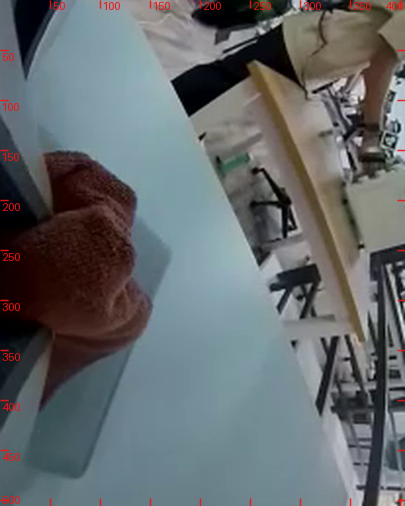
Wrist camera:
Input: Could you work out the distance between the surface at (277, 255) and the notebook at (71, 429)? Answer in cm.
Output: 201.5 centimeters.
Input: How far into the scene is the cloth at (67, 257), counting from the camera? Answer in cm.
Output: 9.0 centimeters.
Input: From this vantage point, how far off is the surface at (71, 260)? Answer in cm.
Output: 9.1 centimeters.
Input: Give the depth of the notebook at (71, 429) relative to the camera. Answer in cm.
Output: 12.0 centimeters.
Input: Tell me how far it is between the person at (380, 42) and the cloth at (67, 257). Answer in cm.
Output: 119.3 centimeters.
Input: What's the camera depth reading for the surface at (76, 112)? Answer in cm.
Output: 18.8 centimeters.
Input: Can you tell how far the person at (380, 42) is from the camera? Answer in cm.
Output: 79.7 centimeters.
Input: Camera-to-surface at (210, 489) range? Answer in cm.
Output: 18.0 centimeters.
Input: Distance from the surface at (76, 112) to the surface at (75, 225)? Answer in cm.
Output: 13.6 centimeters.
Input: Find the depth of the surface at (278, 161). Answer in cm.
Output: 72.8 centimeters.
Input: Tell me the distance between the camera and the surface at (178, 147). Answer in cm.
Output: 27.2 centimeters.
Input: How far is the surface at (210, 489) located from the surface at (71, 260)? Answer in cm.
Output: 20.2 centimeters.
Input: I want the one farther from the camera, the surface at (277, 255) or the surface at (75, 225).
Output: The surface at (277, 255).
